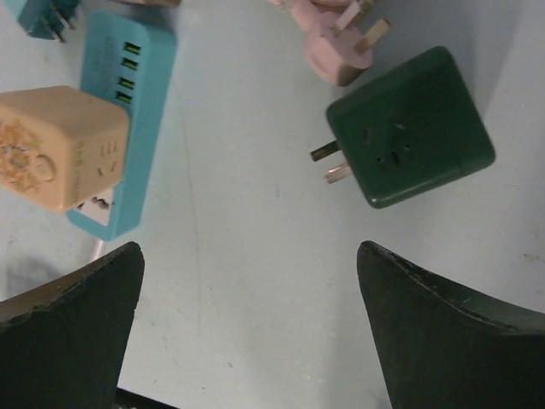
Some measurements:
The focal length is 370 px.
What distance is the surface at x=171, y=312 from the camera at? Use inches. That's 12 in.
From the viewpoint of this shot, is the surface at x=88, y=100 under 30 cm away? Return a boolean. true
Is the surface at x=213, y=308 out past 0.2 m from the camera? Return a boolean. true
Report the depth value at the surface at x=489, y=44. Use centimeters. I'd estimate 19 cm.
